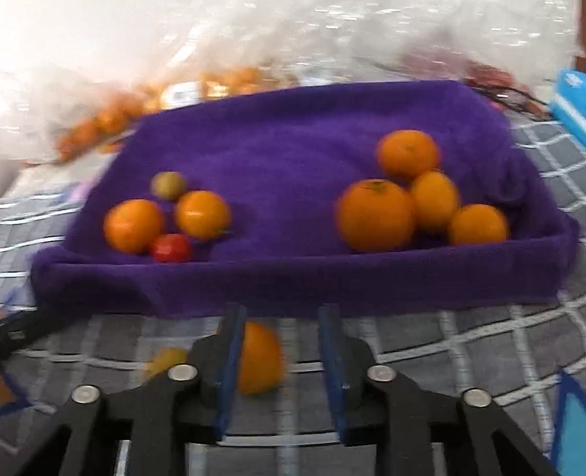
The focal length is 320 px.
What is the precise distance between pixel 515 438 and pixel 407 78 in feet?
1.092

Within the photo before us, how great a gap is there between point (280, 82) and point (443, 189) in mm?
219

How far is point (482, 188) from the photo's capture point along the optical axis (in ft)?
0.658

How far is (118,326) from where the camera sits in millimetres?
175

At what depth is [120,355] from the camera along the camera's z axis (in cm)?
16.2

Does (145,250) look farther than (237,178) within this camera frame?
No

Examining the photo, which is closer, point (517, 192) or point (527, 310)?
point (527, 310)

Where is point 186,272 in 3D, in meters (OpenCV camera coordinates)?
(-0.053, 0.017, 0.155)

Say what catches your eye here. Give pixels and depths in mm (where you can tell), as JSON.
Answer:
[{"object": "yellow fruit", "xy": [167, 361]}, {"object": "purple towel-lined tray", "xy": [276, 282], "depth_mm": 152}]

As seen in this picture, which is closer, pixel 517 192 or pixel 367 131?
pixel 517 192

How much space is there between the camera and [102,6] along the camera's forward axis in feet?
1.058

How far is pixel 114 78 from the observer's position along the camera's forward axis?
41.1 centimetres

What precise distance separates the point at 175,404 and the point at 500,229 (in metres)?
0.168

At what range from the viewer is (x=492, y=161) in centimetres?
19.4

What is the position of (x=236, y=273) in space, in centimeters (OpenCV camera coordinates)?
(-2.7, 1.7, 15.1)

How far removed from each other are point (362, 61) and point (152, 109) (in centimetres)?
26.4

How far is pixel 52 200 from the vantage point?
292 millimetres

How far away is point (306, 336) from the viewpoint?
0.160m
